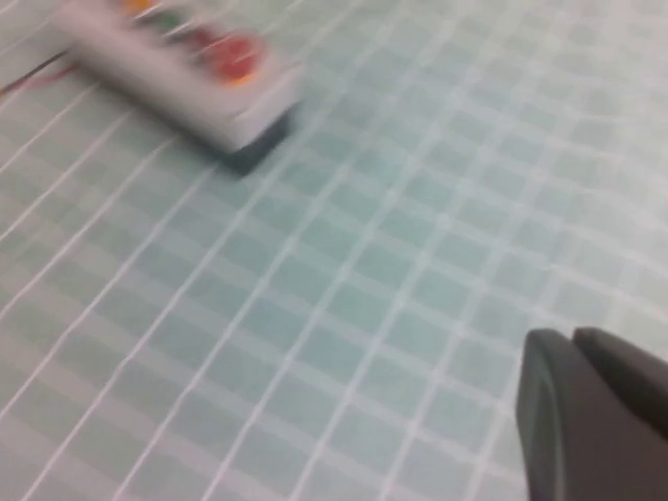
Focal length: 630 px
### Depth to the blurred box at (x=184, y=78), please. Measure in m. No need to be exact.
0.48 m

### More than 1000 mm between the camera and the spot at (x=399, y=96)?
No

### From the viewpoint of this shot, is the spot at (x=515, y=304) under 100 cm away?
Yes

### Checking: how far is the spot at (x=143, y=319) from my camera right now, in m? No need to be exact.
0.45 m

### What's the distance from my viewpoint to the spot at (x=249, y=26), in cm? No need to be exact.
61 cm

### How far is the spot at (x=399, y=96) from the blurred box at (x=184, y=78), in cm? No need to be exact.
20 cm

